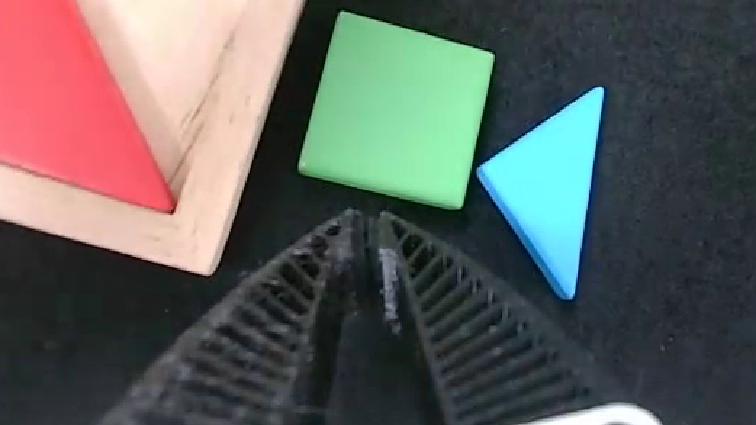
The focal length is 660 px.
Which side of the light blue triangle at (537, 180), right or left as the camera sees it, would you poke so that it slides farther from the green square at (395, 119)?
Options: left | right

left

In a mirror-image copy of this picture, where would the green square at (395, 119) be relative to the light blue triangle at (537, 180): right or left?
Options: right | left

right

